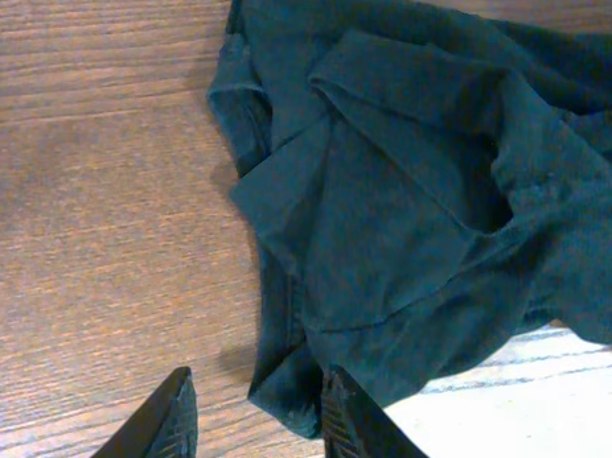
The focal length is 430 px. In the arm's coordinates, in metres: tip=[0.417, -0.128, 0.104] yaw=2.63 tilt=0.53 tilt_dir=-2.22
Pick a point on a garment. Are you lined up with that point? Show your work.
Garment: pixel (456, 141)
Going straight down, the gripper lands at: (240, 323)
Error right in the picture ≈ 0.102 m
Error up in the picture ≈ 0.088 m
Picture right, in the arm's axes = (cos(yaw), sin(yaw)) = (cos(2.63), sin(2.63)) = (-0.872, 0.490)
Picture up, in the arm's axes = (-sin(yaw), cos(yaw)) = (-0.490, -0.872)
Move = error right × picture right + error up × picture up = 0.102 × (-0.872, 0.490) + 0.088 × (-0.490, -0.872) = (-0.132, -0.027) m
New position = tip + move = (0.417, -0.128) + (-0.132, -0.027) = (0.285, -0.155) m
Distance to move = √((-0.132)² + (-0.027)²) = 0.135 m
Lined up (within 0.02 m)? 0.135 ≥ 0.02, so no
